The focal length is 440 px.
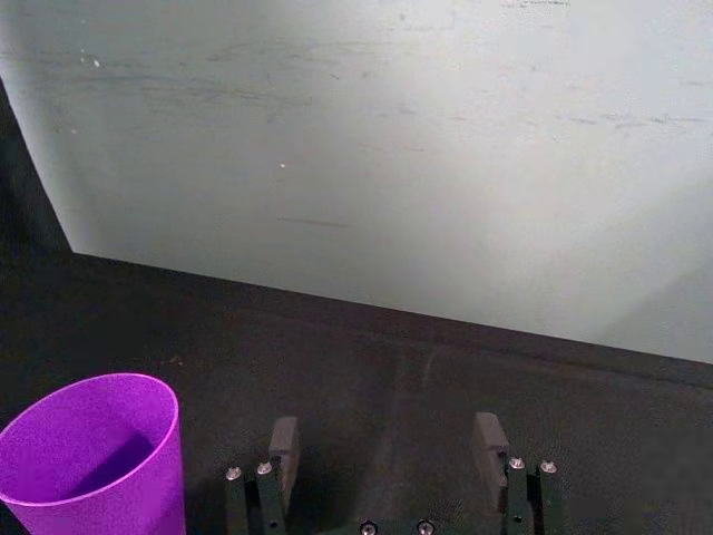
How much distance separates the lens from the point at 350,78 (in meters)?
0.60

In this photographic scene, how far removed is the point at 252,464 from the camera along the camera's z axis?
25.4 cm

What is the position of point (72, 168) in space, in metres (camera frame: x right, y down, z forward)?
(-0.527, -0.185, 0.811)

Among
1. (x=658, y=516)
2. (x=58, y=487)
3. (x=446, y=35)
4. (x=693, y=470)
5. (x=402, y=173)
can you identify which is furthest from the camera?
(x=402, y=173)

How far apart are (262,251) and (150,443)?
22.89 inches

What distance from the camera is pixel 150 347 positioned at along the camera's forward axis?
1.120 feet

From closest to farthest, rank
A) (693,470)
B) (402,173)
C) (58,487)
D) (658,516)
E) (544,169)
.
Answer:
(58,487)
(658,516)
(693,470)
(544,169)
(402,173)

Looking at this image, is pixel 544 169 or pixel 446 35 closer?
pixel 446 35

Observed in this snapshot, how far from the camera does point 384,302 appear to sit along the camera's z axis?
2.447 ft

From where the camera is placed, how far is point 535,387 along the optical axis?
0.31 m

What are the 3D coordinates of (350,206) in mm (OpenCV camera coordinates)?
(-8, -96, 687)

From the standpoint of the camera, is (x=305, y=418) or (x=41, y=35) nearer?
(x=305, y=418)

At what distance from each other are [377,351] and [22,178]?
71.2 cm

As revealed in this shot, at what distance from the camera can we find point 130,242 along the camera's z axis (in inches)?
33.41

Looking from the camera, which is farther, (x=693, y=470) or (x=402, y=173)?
(x=402, y=173)

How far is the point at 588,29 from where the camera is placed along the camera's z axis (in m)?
0.51

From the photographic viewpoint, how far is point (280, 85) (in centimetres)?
63.4

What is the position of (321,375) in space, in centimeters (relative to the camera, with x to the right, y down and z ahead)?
(-2.5, 7.7, 31.8)

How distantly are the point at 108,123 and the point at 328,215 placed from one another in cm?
41.5

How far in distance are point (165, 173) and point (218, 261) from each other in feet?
0.58

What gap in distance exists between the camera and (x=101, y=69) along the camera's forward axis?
0.70 meters

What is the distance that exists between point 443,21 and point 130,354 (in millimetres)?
512

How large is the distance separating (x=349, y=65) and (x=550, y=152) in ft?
0.96
